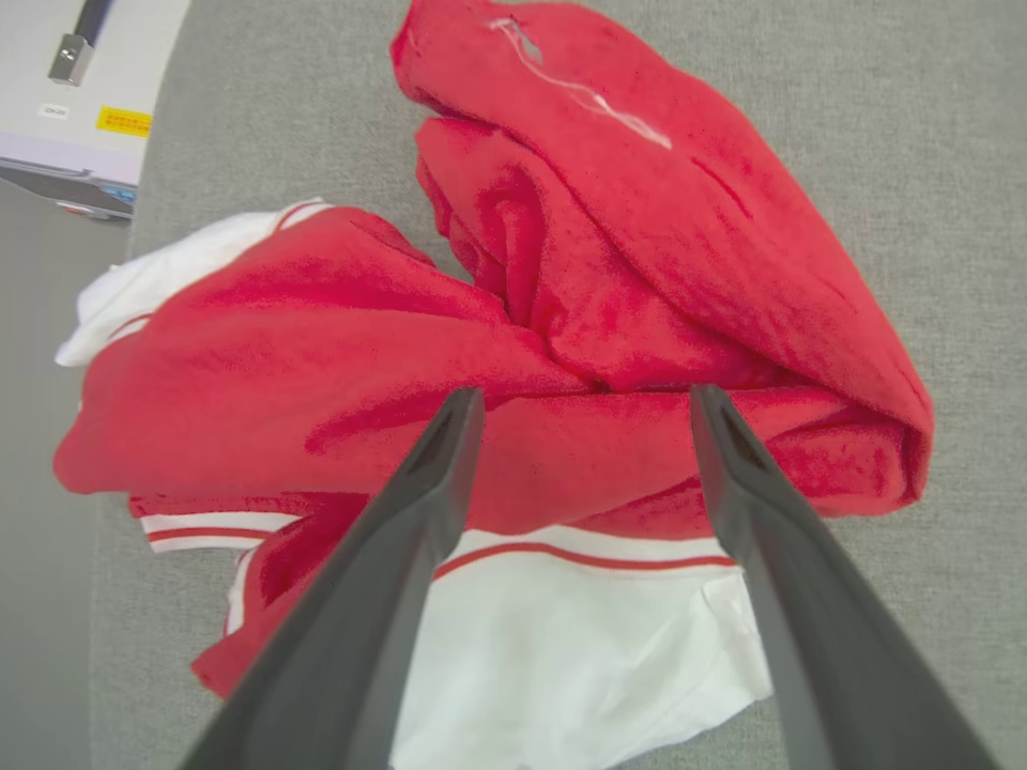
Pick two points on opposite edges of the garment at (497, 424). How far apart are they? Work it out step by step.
Actual size ≈ 20.2 cm
Endpoints: (302, 221), (760, 697)
Apparent size = √((760 - 302)² + (697 - 221)²) = 661 px
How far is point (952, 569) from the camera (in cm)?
17.2
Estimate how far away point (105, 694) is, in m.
0.189
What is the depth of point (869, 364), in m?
0.132
